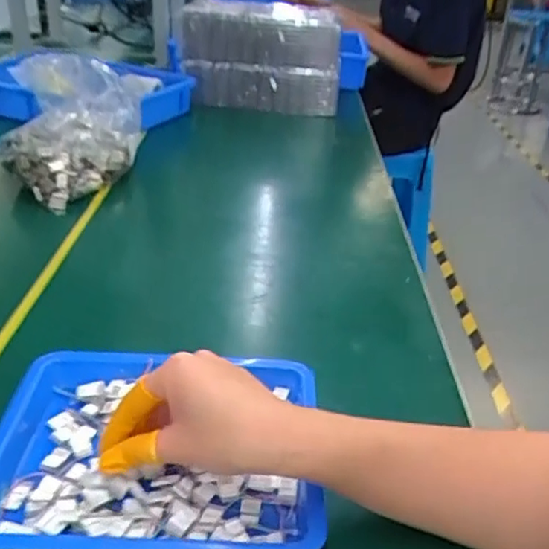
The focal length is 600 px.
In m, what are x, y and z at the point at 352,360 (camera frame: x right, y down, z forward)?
(0.073, 0.080, 0.559)

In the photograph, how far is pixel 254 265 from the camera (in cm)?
65.4

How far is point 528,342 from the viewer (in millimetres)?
1693

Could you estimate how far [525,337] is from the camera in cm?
170.1

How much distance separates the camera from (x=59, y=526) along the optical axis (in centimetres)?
35.1

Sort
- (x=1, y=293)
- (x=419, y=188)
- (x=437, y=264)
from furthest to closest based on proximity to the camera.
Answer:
(x=437, y=264) → (x=419, y=188) → (x=1, y=293)

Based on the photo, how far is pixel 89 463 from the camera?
0.405 m

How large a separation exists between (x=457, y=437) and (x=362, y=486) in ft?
0.226

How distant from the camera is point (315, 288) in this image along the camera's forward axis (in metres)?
0.623

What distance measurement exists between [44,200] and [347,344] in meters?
0.442

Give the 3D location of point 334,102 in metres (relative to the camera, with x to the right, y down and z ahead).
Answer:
(0.120, -0.344, 1.204)

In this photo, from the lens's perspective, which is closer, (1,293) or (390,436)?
(390,436)

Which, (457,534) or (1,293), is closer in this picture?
(457,534)

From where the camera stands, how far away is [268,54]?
1.102 m

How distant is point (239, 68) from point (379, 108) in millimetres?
789

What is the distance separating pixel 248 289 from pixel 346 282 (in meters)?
0.108

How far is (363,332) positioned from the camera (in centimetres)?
57.6

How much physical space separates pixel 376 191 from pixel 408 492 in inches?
22.37

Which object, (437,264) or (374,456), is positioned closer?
(374,456)

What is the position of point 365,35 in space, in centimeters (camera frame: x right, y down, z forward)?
(27.4, -71.9, 181.7)

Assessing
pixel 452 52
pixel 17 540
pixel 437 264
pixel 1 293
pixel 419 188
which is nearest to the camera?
pixel 17 540

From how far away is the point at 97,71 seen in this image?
0.733 meters

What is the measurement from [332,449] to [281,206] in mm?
502
